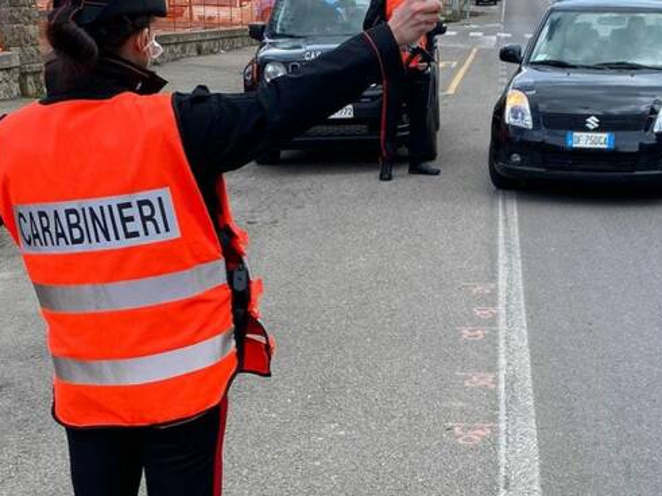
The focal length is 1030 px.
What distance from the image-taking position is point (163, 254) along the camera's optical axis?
2130 mm

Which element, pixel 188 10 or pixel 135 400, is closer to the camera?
pixel 135 400

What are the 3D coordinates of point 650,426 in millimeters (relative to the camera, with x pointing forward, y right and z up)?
(4400, 1358, -760)

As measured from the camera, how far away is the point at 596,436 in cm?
429

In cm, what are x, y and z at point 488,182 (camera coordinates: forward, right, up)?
(997, 153, 63)

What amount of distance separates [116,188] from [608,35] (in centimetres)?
854

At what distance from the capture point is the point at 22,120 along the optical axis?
7.17ft

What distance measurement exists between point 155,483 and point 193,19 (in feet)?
87.8

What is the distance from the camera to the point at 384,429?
438 centimetres

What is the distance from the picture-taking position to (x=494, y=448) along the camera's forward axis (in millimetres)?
4190

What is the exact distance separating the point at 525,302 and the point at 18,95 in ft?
41.4

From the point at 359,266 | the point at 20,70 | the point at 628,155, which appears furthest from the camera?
the point at 20,70

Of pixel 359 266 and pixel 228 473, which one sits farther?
pixel 359 266

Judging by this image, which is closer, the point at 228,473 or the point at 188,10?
the point at 228,473

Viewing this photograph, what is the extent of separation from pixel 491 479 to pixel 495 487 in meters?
0.06

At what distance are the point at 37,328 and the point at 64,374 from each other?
3708mm

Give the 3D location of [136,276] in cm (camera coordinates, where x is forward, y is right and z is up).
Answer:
(213, -41, -6)

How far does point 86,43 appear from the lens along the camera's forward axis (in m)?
2.07

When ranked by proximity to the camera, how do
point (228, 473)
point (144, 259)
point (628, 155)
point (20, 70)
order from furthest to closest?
point (20, 70) → point (628, 155) → point (228, 473) → point (144, 259)

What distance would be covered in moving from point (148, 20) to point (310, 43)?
8.91 m

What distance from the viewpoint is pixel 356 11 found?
11.7 m

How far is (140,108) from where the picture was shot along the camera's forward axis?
2110 mm

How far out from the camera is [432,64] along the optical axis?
1060cm
